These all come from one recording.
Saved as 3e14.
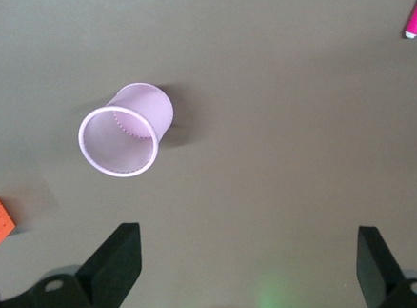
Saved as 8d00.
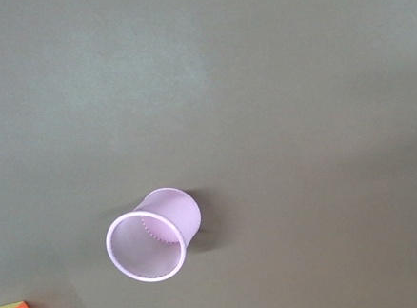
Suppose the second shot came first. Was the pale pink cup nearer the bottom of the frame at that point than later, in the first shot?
Yes
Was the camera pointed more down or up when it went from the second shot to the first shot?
Down
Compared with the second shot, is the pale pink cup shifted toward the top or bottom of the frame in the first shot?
Top
